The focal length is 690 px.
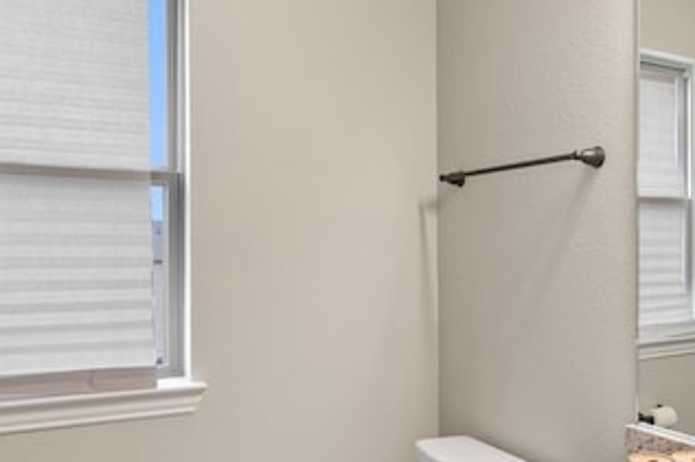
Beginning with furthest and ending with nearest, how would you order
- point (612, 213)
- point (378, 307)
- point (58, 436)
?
point (378, 307) > point (58, 436) > point (612, 213)

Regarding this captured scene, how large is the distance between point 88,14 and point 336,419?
139cm

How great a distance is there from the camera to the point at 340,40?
7.45 ft

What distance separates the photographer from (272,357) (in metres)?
2.15

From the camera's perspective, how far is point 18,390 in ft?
6.30

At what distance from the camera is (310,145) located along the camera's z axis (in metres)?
2.22

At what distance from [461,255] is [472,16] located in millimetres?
756

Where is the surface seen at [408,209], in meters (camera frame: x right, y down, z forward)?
(0.22, -0.07, 2.34)

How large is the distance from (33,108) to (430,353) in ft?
4.54

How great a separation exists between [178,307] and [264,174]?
470 millimetres

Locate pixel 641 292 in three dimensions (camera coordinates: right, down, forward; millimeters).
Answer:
(680, 142, 1519)

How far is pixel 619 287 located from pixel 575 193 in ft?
0.91

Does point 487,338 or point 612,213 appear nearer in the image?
point 612,213

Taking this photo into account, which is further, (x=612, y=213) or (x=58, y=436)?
(x=58, y=436)

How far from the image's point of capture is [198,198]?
209cm

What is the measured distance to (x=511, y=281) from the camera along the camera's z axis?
6.47ft

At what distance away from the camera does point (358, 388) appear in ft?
7.41

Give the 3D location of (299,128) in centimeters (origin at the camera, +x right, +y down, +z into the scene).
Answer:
(-14, -31, 221)

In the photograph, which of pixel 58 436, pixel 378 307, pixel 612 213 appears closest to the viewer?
pixel 612 213

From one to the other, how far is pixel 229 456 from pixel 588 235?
1227 mm

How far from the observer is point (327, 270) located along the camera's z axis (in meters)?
2.23

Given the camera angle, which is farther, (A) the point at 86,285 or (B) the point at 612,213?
(A) the point at 86,285

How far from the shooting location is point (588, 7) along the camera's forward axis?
1.70 meters
